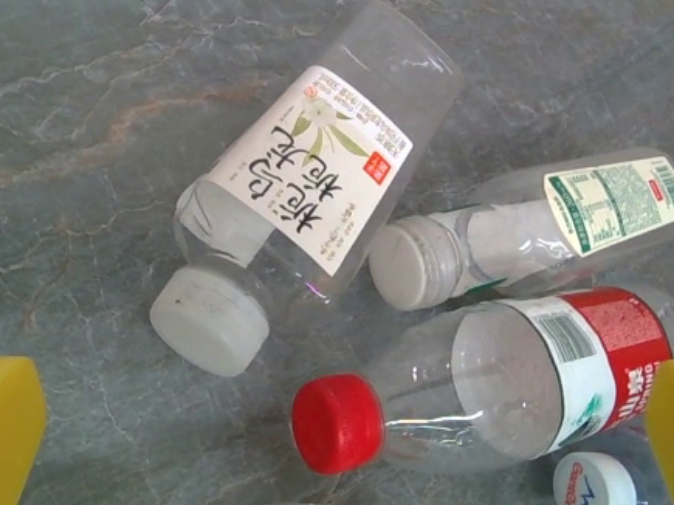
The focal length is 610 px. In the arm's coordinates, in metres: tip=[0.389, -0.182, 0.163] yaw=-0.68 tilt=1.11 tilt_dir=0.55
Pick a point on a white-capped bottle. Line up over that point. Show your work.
White-capped bottle: pixel (313, 177)
Where the gripper would land: (101, 465)
Error right in the image: about 0.049 m
Error up in the image: about 0.100 m
Image right, in the arm's axes = (cos(yaw), sin(yaw)) = (cos(-0.68), sin(-0.68)) = (0.778, -0.629)
Image up, in the arm's axes = (-sin(yaw), cos(yaw)) = (0.629, 0.778)
Move = error right * image right + error up * image up = 0.049 * (0.778, -0.629) + 0.100 * (0.629, 0.778) = (0.101, 0.047) m
Goal = tip + move = (0.389, -0.182) + (0.101, 0.047) = (0.490, -0.135) m
Distance to move = sqrt(0.101^2 + 0.047^2) = 0.111 m
Lined up before the move (within 0.02 m)? 0.111 >= 0.02, so no
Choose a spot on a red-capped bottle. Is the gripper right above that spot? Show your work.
Red-capped bottle: pixel (515, 386)
Where the gripper would land: (101, 465)
Error right in the image: about 0.140 m
Error up in the image: about 0.030 m
Image right, in the arm's axes = (cos(yaw), sin(yaw)) = (cos(-0.68), sin(-0.68)) = (0.778, -0.629)
Image up, in the arm's axes = (-sin(yaw), cos(yaw)) = (0.629, 0.778)
Move = error right * image right + error up * image up = 0.140 * (0.778, -0.629) + 0.030 * (0.629, 0.778) = (0.128, -0.065) m
Goal = tip + move = (0.389, -0.182) + (0.128, -0.065) = (0.517, -0.247) m
Distance to move = sqrt(0.128^2 + (-0.065)^2) = 0.144 m
Lined up (within 0.02 m)? 0.144 >= 0.02, so no
